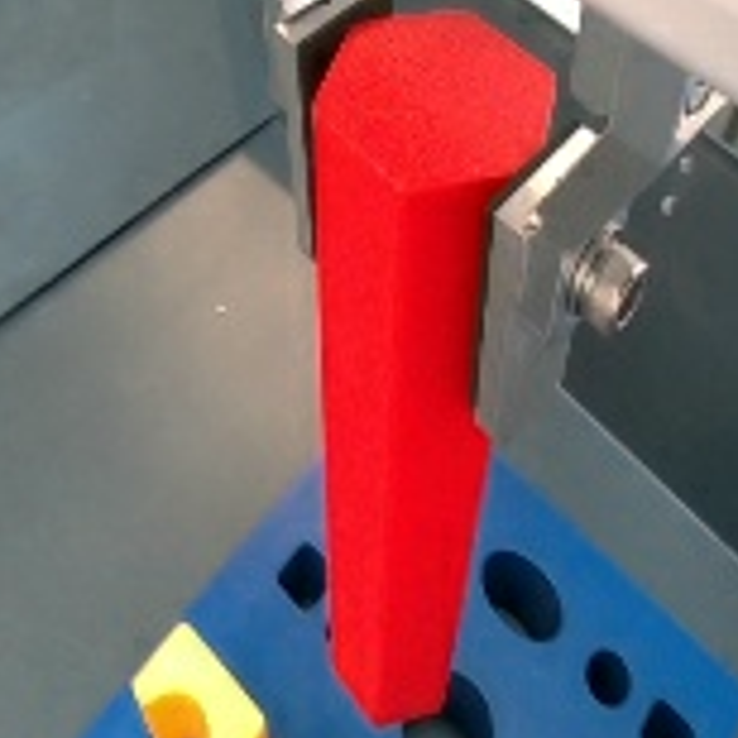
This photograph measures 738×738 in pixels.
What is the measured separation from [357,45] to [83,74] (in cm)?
44.9

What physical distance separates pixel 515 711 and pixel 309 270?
28.1 centimetres

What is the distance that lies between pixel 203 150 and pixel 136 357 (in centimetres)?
14.5

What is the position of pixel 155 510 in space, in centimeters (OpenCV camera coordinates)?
(-12.5, 6.3, 43.9)

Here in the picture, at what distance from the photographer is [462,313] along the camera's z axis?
0.450 ft

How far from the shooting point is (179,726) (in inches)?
12.30

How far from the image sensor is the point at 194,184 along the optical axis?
1.870ft

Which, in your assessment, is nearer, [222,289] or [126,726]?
[126,726]

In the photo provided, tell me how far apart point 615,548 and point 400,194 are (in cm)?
36.7

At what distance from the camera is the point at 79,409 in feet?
1.538

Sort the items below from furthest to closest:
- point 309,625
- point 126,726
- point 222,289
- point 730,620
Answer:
1. point 222,289
2. point 730,620
3. point 309,625
4. point 126,726

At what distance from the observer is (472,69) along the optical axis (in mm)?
136

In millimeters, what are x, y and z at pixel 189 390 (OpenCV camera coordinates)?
(-114, 11, 481)

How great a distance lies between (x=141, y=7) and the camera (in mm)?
553

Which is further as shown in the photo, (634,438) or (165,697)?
(634,438)

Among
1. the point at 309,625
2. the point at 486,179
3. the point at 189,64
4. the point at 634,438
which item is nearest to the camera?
the point at 486,179

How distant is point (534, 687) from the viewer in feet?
1.141

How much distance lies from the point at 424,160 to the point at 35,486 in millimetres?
387

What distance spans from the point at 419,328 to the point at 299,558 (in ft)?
0.861

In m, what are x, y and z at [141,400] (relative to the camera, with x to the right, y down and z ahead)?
(-0.143, 0.015, 0.475)

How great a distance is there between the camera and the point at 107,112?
537 millimetres

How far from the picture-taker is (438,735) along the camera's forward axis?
0.379 m

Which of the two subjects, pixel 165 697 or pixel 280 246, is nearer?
pixel 165 697
